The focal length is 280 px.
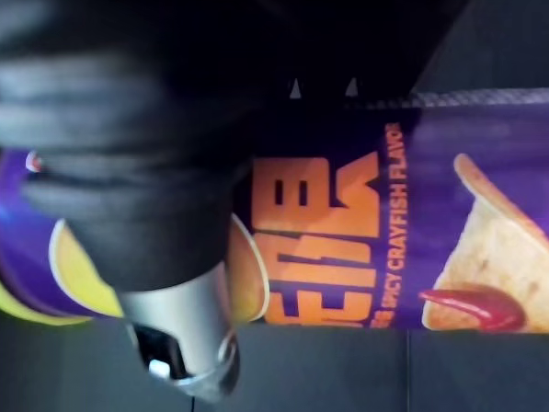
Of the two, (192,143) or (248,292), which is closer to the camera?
(192,143)

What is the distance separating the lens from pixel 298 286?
0.248 feet

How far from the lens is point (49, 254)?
0.258 feet

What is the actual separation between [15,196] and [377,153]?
0.100m

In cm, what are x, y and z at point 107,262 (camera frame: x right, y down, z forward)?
(-3.4, 1.2, 5.6)

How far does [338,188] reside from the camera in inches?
2.83

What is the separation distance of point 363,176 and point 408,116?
0.021m

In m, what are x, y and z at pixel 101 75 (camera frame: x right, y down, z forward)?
(-0.026, -0.019, 0.041)

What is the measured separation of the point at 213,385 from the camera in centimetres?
7.2

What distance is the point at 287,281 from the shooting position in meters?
0.076

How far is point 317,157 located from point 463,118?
0.132 feet

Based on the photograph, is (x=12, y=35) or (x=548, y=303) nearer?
(x=12, y=35)

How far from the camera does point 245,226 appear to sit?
7.4 centimetres

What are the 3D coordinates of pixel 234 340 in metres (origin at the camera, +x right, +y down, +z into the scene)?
(-0.011, 0.037, 0.075)

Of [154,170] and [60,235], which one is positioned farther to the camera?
[60,235]

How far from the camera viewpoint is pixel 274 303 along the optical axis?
0.259ft

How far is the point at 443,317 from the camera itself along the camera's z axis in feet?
0.253

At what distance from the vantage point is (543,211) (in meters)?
0.068

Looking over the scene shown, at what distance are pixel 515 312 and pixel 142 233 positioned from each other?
0.095 meters

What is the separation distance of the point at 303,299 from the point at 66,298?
0.073 metres

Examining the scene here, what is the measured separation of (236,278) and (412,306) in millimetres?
49
